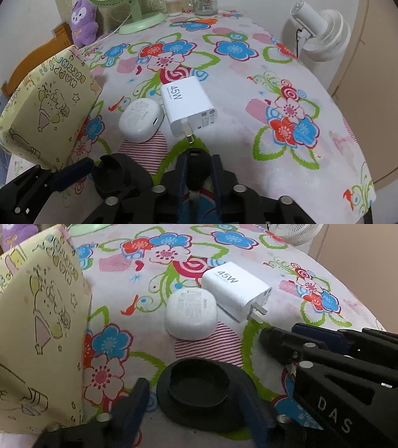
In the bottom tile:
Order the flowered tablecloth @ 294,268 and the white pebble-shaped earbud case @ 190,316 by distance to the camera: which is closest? Of the flowered tablecloth @ 294,268 and the white pebble-shaped earbud case @ 190,316, the one in front from the camera's view is the white pebble-shaped earbud case.
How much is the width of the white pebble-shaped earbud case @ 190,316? To fit around the white pebble-shaped earbud case @ 190,316, the fingers should spread 4.4 centimetres.
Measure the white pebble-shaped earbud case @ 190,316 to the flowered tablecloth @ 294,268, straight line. The direct distance between the white pebble-shaped earbud case @ 190,316 and the flowered tablecloth @ 294,268 works out to 20.0 centimetres.
